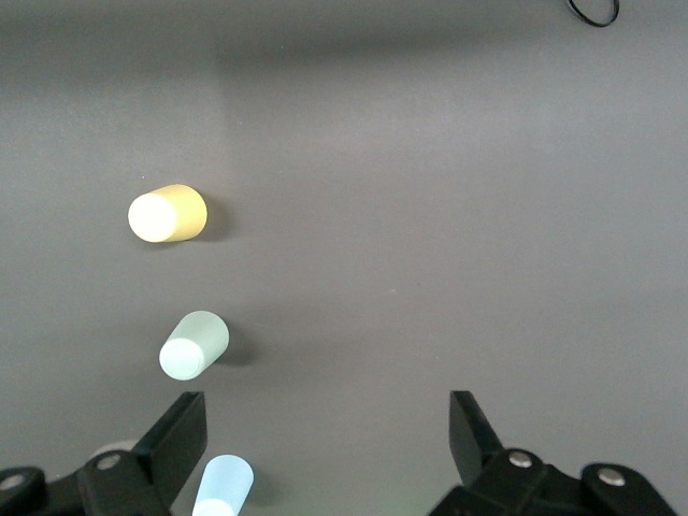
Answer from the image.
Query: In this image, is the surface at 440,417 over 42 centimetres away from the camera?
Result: yes
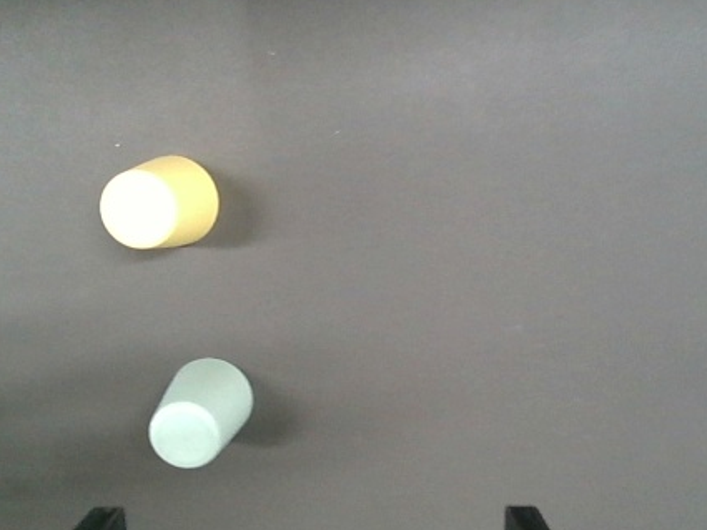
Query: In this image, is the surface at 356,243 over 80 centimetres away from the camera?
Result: no
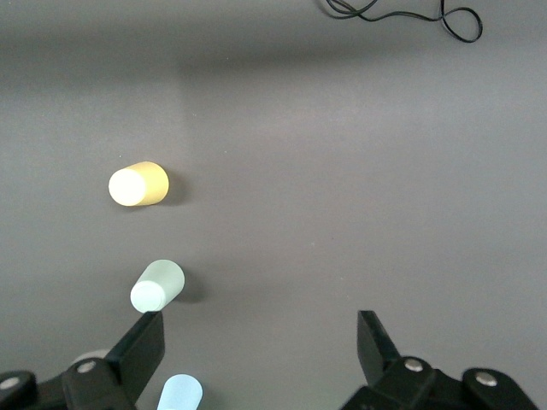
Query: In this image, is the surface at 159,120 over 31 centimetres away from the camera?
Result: yes
